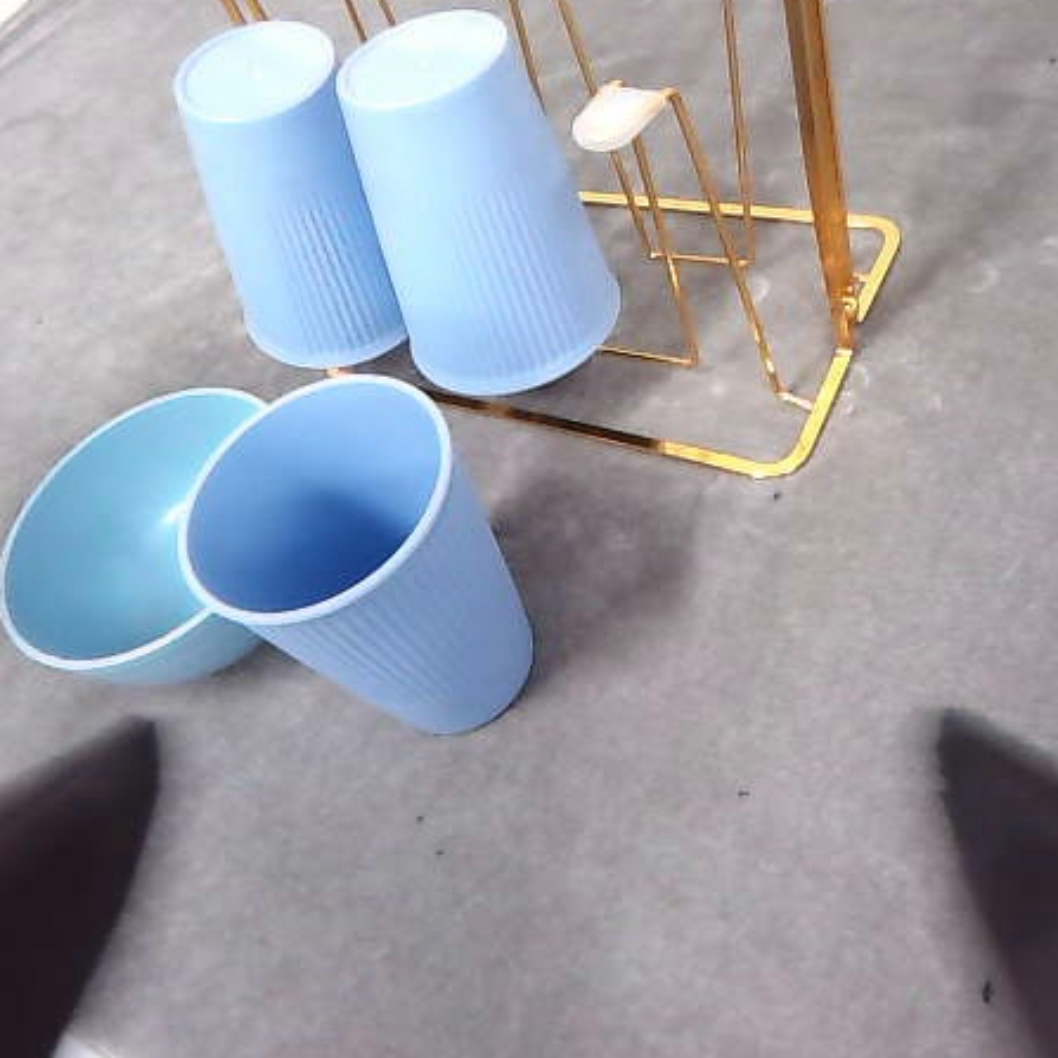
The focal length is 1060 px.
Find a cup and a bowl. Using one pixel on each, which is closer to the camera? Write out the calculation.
Cup: at (334, 531), depth ≈ 35.6 cm
Bowl: at (98, 602), depth ≈ 41.7 cm
Compare the depths: 35.6 < 41.7
Closer: cup
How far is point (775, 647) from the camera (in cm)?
33.9
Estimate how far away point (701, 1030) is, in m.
0.284
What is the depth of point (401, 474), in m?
0.340
